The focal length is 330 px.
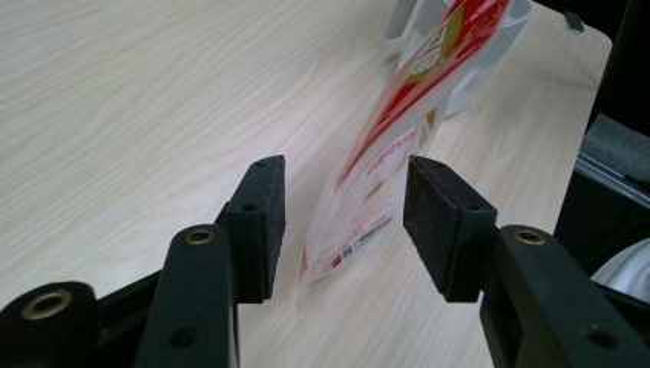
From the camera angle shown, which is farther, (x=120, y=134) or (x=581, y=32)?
(x=581, y=32)

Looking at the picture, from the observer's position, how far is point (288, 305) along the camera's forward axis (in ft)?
0.706

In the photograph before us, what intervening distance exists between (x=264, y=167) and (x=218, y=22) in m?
0.323

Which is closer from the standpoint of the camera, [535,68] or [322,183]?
[322,183]

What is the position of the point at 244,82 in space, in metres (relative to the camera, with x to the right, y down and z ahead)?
(-0.077, -0.098, 0.318)

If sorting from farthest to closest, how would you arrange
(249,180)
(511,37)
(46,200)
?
(511,37)
(46,200)
(249,180)

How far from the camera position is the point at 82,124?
0.265m

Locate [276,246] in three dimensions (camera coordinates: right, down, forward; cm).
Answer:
(-1.4, 1.8, 9.6)

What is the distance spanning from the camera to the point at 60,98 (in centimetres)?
27.5

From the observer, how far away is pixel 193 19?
358 mm

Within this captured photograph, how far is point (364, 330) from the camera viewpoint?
0.701 ft

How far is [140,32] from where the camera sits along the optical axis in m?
0.333

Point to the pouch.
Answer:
(391, 146)

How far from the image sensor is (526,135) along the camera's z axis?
1.103ft

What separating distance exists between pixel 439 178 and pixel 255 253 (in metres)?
0.054

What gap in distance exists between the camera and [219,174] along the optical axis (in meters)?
0.260

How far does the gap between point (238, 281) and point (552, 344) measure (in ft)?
0.212

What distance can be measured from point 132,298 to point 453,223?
7.2cm
